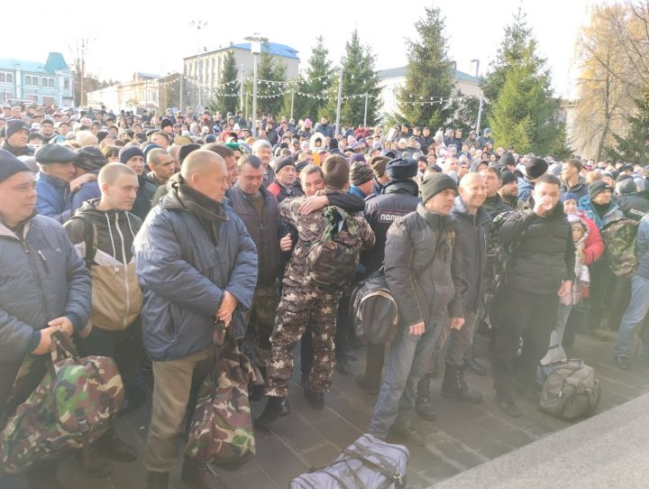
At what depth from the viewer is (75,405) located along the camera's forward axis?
7.72 ft

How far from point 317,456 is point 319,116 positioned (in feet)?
108

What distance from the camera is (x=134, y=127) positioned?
44.0 ft

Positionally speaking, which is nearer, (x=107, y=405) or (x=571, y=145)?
(x=107, y=405)

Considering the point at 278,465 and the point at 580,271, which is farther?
the point at 580,271

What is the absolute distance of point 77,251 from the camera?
286 cm

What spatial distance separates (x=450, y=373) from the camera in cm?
440

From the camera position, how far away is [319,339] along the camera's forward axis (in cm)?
392

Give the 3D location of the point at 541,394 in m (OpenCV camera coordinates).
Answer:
(1.98, 1.37, 4.25)

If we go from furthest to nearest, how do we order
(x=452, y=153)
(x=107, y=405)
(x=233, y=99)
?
(x=233, y=99)
(x=452, y=153)
(x=107, y=405)

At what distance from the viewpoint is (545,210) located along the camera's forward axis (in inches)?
161

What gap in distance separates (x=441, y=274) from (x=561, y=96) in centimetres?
3113

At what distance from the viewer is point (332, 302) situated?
153 inches

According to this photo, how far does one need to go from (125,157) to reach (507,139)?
2654cm

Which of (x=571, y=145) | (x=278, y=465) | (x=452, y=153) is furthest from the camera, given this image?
(x=571, y=145)

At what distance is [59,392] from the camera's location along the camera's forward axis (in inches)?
92.4

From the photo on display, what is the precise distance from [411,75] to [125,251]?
98.5ft

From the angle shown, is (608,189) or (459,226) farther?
(608,189)

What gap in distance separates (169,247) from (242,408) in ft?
3.37

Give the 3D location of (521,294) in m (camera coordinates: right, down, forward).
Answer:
(1.78, 0.45, 4.20)

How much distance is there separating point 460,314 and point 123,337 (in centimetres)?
261

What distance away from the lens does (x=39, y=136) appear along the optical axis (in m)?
8.82

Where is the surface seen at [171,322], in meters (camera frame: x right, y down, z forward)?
(-0.88, 0.45, 2.68)
